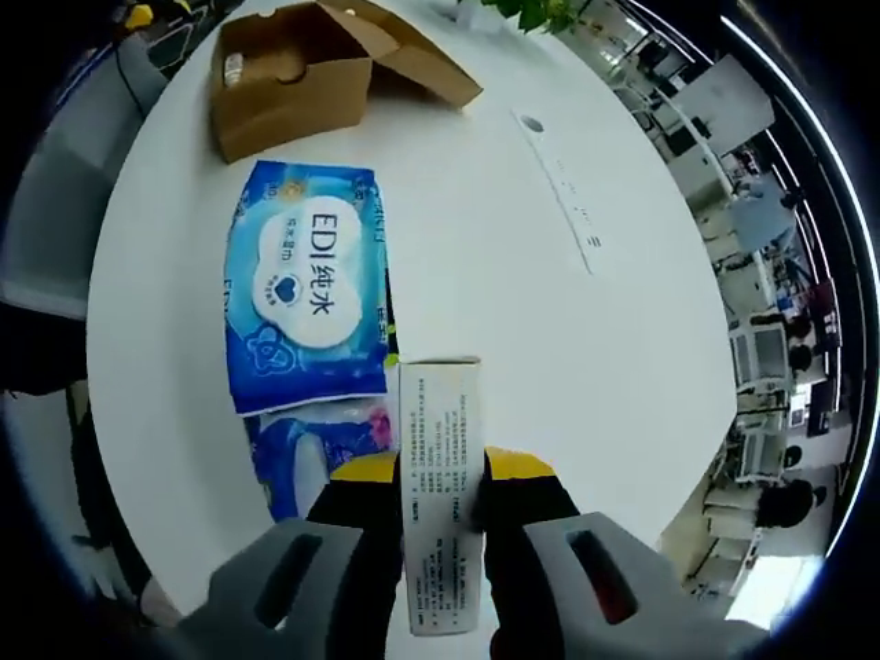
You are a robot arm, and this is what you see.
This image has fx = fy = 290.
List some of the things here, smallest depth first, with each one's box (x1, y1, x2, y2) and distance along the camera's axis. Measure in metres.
- blue plastic package: [245, 399, 396, 521]; 0.129 m
- blue wet wipes pack: [224, 161, 388, 415]; 0.166 m
- white ruler: [512, 109, 608, 275]; 0.319 m

